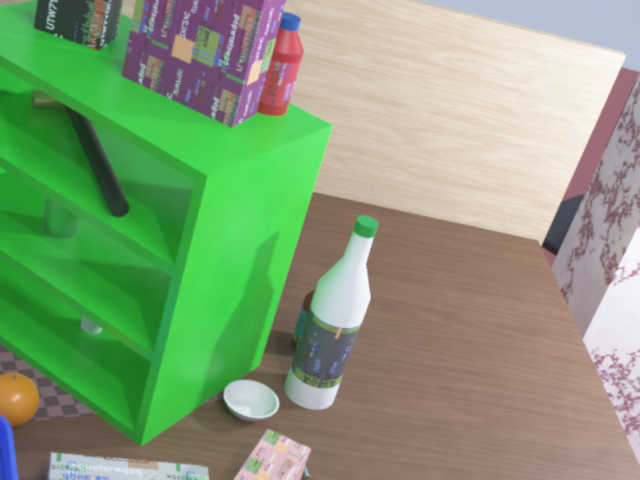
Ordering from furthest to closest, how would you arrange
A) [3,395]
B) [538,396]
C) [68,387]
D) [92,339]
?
[538,396]
[92,339]
[68,387]
[3,395]

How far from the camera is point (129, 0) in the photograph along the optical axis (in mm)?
1879

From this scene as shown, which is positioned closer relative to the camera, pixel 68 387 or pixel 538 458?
pixel 68 387

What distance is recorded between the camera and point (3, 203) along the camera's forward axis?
58.69 inches

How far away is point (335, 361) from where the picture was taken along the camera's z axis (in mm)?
1480

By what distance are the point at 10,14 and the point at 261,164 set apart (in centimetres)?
42.5

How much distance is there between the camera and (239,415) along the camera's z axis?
4.713ft

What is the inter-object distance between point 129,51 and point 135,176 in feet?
0.565

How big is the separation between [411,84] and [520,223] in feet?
1.302

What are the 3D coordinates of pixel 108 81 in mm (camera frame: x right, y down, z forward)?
(-263, -197, 1302)

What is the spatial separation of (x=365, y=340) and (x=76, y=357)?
1.587 feet

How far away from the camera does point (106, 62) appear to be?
135.0cm

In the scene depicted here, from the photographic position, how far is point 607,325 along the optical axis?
2.187 meters

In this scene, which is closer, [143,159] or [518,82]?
[143,159]

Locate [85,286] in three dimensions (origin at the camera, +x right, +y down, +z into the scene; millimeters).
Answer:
(-308, 61, 1376)

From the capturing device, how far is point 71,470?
124.0cm

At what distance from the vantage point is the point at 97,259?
1436mm
